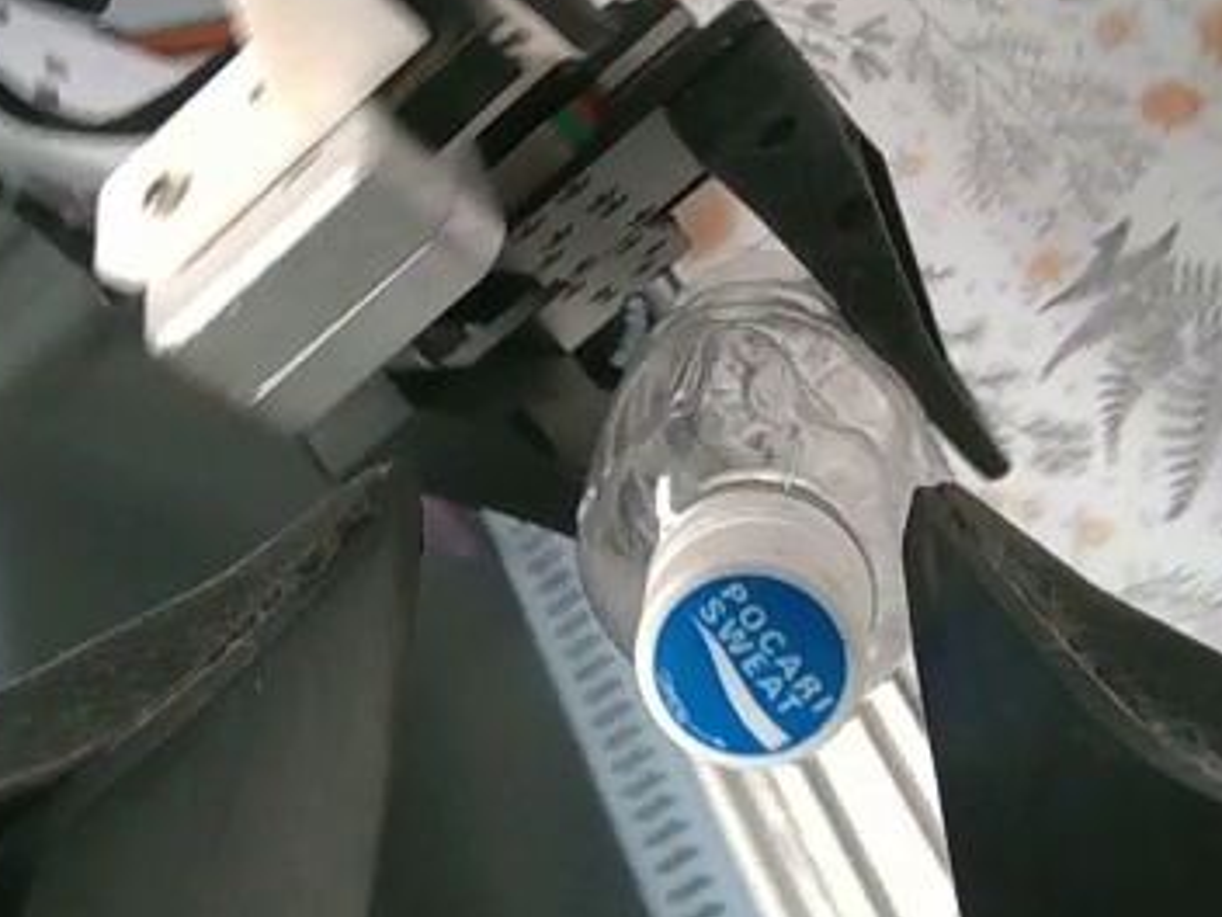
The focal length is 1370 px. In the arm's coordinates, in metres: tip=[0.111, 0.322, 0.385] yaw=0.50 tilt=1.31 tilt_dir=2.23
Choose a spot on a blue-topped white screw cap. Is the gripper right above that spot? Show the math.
Blue-topped white screw cap: pixel (758, 658)
Going straight down, the gripper lands at: (772, 553)
Offset right in the picture ~ -0.004 m
Offset up in the picture ~ -0.011 m
Picture right, in the arm's axes = (cos(yaw), sin(yaw)) = (cos(0.50), sin(0.50)) = (0.878, 0.479)
Picture up, in the arm's axes = (-sin(yaw), cos(yaw)) = (-0.479, 0.878)
Move = offset right * picture right + offset up * picture up = -0.004 * (0.878, 0.479) + (-0.011) * (-0.479, 0.878) = (0.002, -0.012) m
Goal = tip + move = (0.111, 0.322) + (0.002, -0.012) = (0.113, 0.310) m
Distance to move = sqrt(0.002**2 + (-0.012)**2) = 0.012 m
Lined up (within 0.02 m)? 0.012 < 0.02, so yes
